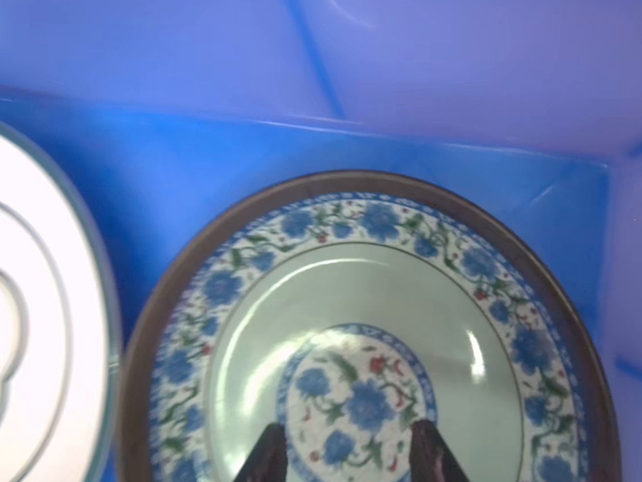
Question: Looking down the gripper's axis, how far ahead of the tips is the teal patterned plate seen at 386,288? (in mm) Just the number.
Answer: 45

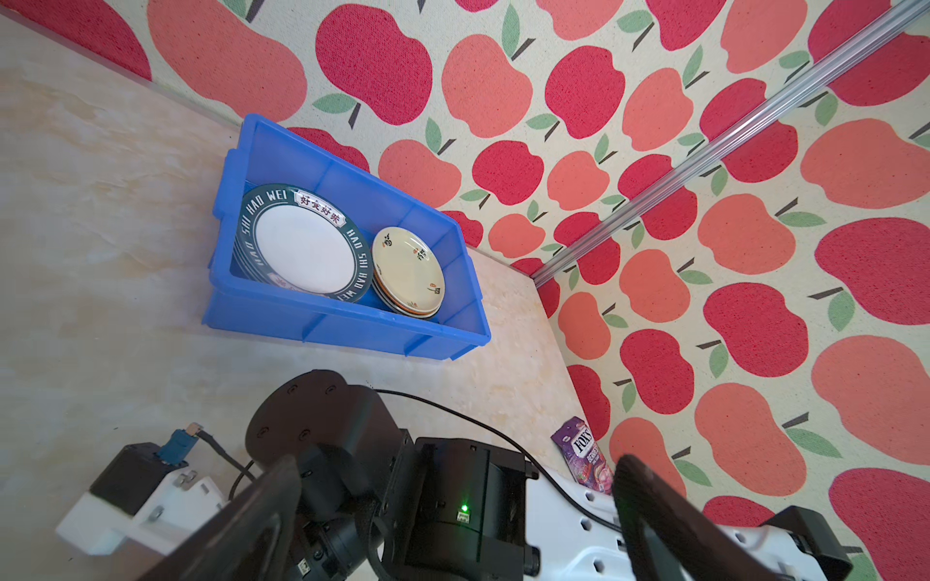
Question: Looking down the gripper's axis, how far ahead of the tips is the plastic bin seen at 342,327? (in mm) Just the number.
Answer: 260

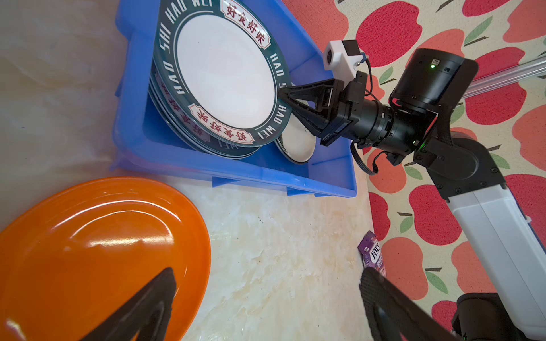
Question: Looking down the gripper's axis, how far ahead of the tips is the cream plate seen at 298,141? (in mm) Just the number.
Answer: 305

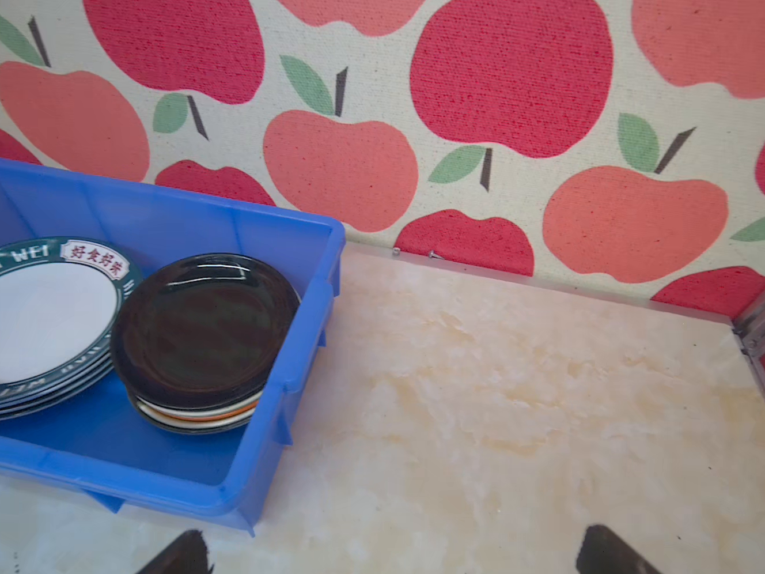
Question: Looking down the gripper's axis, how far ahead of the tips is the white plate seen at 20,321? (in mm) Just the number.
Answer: 249

